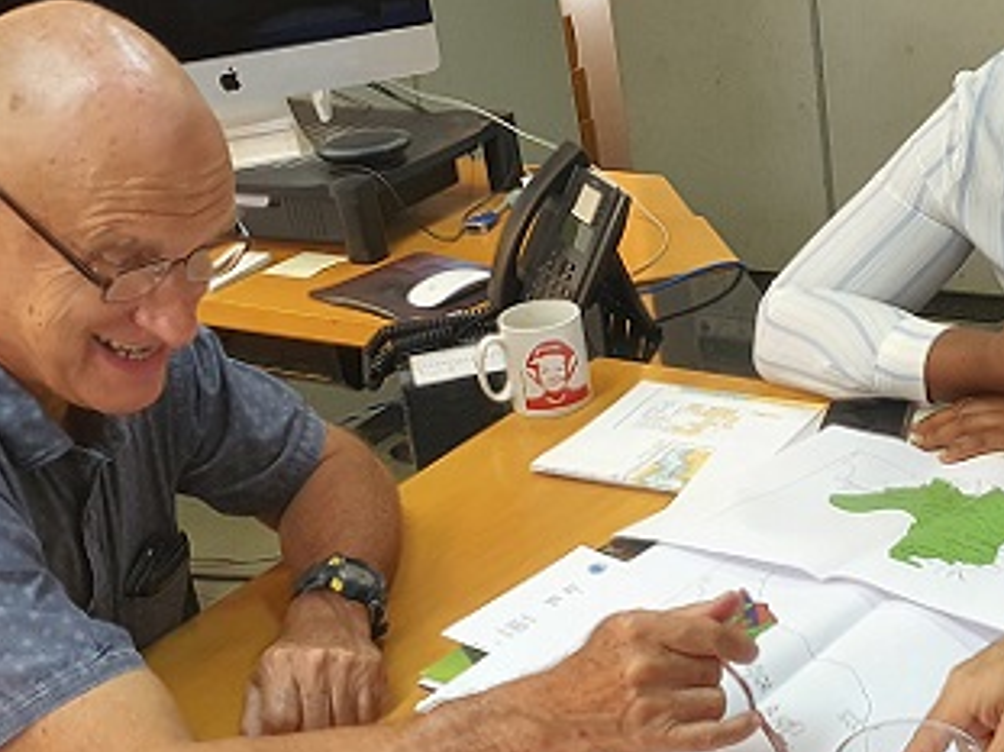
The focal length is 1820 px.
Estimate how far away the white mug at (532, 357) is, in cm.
177.0
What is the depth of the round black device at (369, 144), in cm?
227.6
